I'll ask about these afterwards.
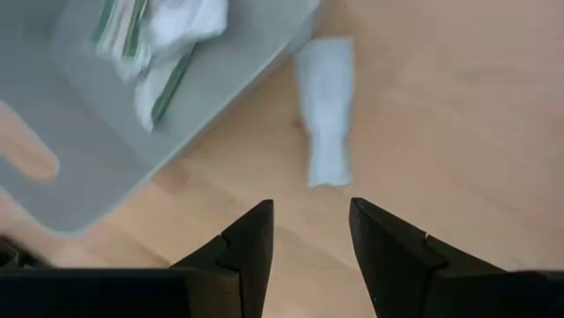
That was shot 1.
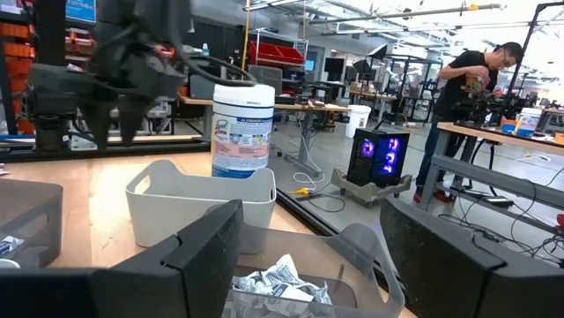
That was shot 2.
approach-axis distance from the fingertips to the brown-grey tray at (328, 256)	8.9 inches
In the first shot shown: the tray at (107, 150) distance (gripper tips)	6.5 inches
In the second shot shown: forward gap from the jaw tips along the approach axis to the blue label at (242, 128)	15.2 inches
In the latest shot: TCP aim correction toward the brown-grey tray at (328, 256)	Right: 2.0 inches and down: 8.1 inches
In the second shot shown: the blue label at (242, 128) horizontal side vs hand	Left
